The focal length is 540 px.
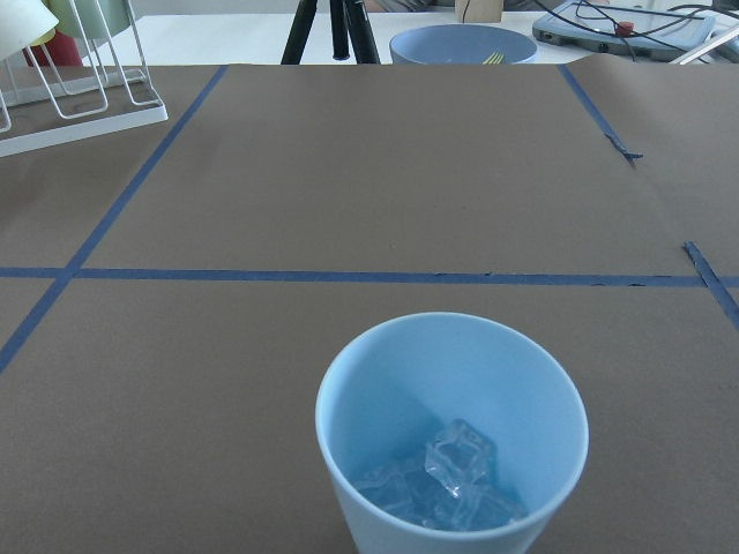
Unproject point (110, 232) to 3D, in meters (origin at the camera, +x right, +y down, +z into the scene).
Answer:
(-0.184, -0.034, 0.379)

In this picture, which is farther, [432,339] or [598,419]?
[598,419]

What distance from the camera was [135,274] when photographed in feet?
1.126

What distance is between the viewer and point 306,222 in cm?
38.5

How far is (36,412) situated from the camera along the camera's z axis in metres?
0.262

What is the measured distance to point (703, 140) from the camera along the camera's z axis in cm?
47.5

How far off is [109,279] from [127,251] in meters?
0.030

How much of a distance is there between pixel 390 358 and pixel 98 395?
16.8cm

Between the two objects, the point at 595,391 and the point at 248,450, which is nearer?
the point at 248,450

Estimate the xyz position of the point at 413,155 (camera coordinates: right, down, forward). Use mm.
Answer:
(38, -108, 462)

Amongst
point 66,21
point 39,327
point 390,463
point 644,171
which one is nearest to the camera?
point 390,463

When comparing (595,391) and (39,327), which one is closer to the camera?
(595,391)

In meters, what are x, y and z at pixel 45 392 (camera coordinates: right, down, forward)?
(-0.164, 0.057, 0.271)

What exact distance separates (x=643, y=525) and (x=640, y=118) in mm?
418

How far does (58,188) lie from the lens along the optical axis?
42.9 cm

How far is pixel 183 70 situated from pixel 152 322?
0.439m

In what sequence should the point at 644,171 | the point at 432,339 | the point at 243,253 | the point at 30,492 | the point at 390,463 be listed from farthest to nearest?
the point at 644,171
the point at 243,253
the point at 30,492
the point at 390,463
the point at 432,339

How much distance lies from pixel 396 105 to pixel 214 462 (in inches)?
16.19

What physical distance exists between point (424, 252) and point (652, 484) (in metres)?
0.187

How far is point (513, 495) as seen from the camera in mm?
193

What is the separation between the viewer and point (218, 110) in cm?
54.5

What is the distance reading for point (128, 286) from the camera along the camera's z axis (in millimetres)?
333

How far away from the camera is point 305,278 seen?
33.7cm
